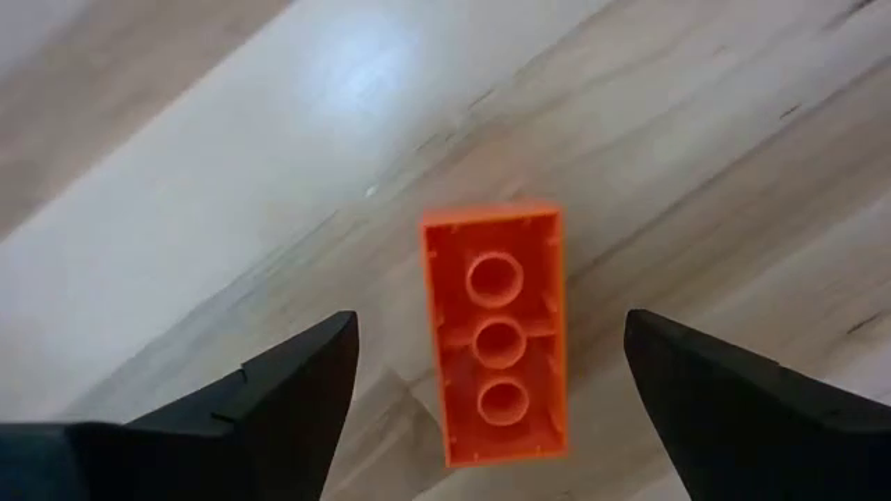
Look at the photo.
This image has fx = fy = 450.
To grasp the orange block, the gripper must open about 32 millimeters.
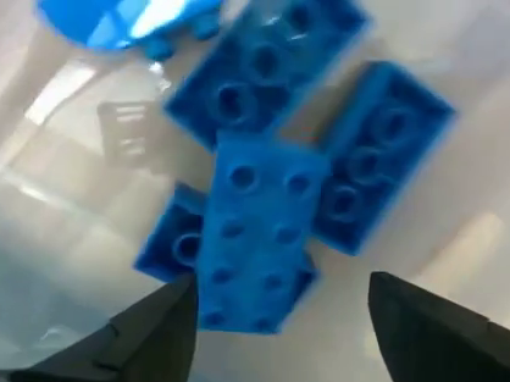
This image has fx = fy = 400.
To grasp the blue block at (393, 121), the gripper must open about 33 millimeters.
